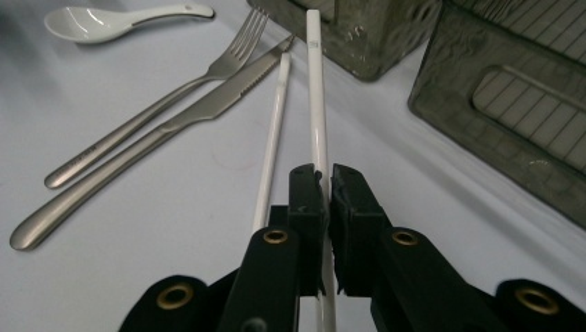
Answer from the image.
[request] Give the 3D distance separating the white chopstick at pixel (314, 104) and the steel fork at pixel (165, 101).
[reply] Roughly 6.0 inches in a straight line.
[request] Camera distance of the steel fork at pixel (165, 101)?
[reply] Around 8.5 inches.
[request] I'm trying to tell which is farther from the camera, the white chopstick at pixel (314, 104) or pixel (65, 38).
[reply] pixel (65, 38)
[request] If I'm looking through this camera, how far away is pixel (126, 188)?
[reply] Approximately 7.5 inches.
